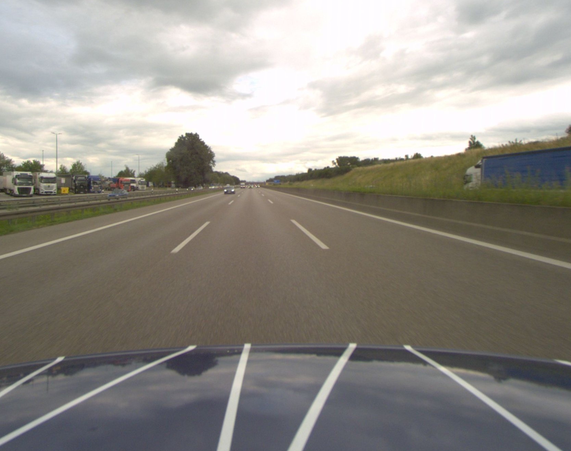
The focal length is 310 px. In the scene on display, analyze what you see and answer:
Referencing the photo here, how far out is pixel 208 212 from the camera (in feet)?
59.9

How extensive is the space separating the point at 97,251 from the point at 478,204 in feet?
35.3

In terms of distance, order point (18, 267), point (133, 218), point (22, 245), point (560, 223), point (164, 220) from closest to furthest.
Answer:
point (18, 267) → point (560, 223) → point (22, 245) → point (164, 220) → point (133, 218)

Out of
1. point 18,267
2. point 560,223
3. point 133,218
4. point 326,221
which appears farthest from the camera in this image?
point 133,218

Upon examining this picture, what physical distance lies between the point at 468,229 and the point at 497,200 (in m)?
1.71

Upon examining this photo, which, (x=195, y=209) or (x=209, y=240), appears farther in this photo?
(x=195, y=209)

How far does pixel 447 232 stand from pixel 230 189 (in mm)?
46509

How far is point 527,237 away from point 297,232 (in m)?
5.83

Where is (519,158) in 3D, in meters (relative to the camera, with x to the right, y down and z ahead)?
(16.38, -4.91, 23.91)

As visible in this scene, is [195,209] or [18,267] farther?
[195,209]

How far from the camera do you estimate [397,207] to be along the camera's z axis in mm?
13691

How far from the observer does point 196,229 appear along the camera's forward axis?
38.0 feet

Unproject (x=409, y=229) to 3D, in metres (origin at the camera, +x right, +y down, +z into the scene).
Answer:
(4.09, 0.06, 11.24)

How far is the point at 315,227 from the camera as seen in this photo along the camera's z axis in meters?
11.8

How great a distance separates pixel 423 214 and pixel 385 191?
550 centimetres

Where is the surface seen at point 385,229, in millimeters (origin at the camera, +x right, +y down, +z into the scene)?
(3320, 72, 11258)

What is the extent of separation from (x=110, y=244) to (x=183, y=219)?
626 centimetres

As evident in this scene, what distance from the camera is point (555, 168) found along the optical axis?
2141 centimetres

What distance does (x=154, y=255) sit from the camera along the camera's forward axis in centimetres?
738

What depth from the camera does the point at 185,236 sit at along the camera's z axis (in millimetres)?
10032

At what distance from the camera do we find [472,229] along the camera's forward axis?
363 inches

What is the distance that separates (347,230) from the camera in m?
11.0

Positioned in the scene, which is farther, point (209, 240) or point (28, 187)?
point (28, 187)
